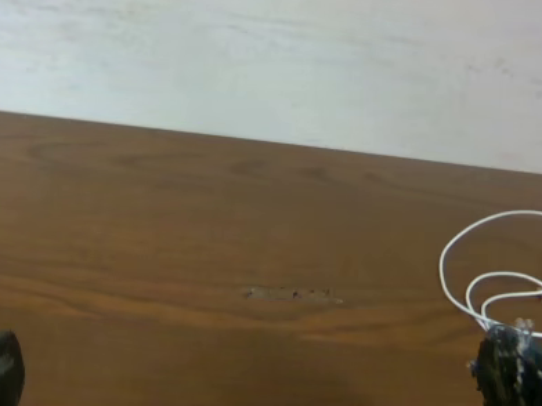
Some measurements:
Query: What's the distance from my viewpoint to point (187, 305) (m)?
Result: About 0.331 m.
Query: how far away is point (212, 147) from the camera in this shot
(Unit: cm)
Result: 58.0 cm.
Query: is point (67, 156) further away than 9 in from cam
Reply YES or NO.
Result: YES
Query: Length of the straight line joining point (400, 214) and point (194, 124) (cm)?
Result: Approximately 29.1 cm.
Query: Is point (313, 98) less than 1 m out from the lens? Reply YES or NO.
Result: YES
